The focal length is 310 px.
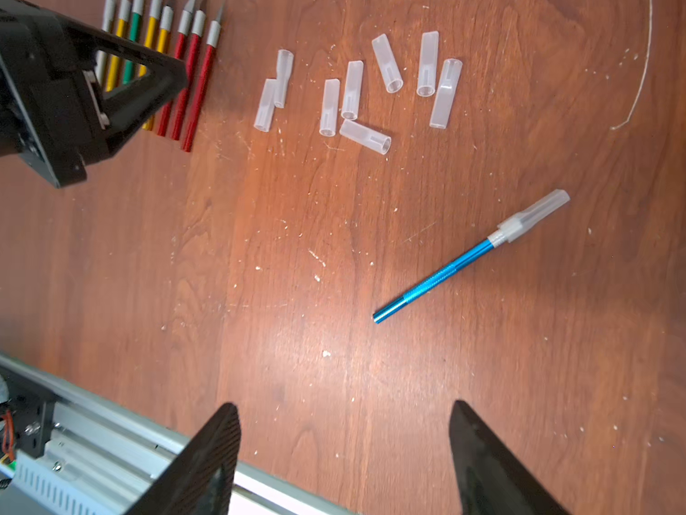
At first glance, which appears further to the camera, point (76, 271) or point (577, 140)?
point (76, 271)

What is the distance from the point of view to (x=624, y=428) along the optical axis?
18.4 cm

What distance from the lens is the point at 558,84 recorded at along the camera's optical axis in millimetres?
191

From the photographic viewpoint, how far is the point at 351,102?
229 millimetres

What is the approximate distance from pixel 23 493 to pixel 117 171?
0.374m

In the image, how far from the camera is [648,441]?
18.0 centimetres

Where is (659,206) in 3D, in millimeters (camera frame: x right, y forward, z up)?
(184, 175, 28)

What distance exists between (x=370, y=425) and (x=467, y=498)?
157 millimetres

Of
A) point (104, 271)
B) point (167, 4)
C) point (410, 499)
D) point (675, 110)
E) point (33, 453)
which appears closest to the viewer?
point (675, 110)

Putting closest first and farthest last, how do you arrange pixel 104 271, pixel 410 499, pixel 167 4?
1. pixel 410 499
2. pixel 167 4
3. pixel 104 271

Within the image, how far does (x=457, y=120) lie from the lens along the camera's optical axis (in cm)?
21.1

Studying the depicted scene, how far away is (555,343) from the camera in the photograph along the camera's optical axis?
0.637 ft

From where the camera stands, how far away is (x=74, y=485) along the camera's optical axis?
341 mm

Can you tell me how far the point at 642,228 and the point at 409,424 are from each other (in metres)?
0.188

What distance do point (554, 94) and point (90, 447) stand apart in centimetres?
52.1

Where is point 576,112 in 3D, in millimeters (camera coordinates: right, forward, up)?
(146, 188, 84)

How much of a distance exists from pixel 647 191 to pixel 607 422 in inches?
5.13

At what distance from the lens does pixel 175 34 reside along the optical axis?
0.295m

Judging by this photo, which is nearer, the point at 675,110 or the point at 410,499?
the point at 675,110

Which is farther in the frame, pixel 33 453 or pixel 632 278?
pixel 33 453

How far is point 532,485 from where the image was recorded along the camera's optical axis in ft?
0.216

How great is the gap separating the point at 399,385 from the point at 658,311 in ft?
0.525

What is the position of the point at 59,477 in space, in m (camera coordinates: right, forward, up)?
(-0.312, 0.348, -0.226)
